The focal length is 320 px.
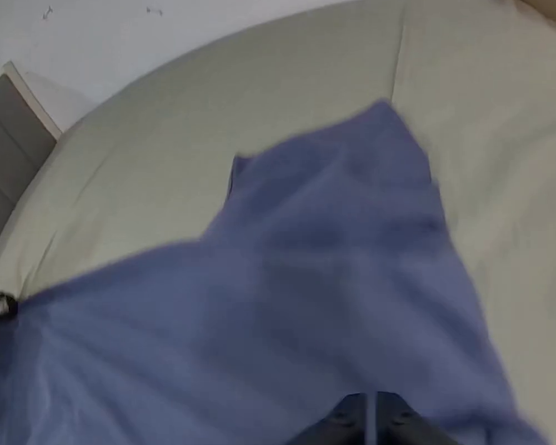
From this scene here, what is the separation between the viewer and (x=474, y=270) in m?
0.165

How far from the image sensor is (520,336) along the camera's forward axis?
0.426ft

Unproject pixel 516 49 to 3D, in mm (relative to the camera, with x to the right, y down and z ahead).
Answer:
(311, -267, 319)

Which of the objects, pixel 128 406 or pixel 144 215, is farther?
pixel 144 215

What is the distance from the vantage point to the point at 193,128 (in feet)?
1.428

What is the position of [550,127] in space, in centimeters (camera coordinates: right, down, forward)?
(24.5, -10.3, 21.1)

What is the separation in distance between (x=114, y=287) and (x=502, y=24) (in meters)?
0.684

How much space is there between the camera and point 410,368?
0.147 metres

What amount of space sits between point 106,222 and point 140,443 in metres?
0.276

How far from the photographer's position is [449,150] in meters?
0.235

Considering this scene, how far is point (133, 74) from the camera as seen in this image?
2.964ft

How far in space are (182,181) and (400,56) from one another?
320mm

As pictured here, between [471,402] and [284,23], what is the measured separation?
0.812 meters

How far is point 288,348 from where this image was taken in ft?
0.612

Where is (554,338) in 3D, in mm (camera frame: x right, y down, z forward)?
(152, 63, 119)

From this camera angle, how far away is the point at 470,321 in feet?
0.482

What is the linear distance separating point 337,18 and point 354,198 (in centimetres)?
54.8

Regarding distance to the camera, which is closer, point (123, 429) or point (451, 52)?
point (123, 429)

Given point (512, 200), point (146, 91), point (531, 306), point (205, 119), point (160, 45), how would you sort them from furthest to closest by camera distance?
point (160, 45) > point (146, 91) > point (205, 119) > point (512, 200) > point (531, 306)

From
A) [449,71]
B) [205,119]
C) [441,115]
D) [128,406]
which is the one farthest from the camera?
[205,119]

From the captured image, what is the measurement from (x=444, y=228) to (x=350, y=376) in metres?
0.116

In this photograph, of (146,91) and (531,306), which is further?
(146,91)

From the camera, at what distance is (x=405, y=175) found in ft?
0.755
